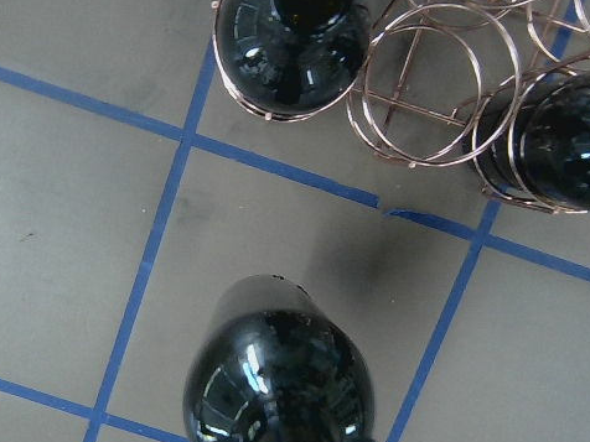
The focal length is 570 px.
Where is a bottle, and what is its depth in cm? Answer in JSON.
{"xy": [291, 34], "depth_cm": 17.8}
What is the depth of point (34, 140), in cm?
43.4
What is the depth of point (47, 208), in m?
0.444
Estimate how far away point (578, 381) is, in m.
0.463
